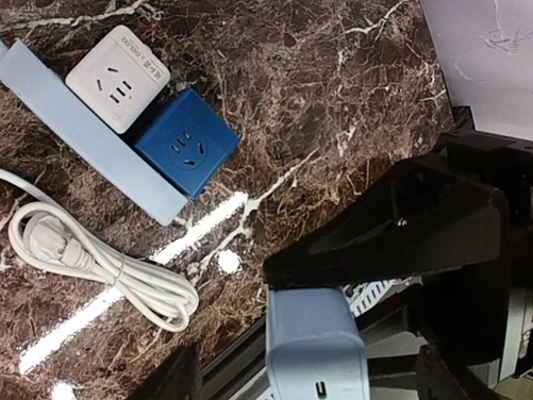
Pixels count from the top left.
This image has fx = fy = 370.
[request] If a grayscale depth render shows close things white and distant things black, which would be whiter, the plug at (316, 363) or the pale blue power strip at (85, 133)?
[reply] the plug
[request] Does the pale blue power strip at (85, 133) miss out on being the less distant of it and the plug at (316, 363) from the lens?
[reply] yes
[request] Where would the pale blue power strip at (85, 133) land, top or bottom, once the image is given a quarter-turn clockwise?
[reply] top
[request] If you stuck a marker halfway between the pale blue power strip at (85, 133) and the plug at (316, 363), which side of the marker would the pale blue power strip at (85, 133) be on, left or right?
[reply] left
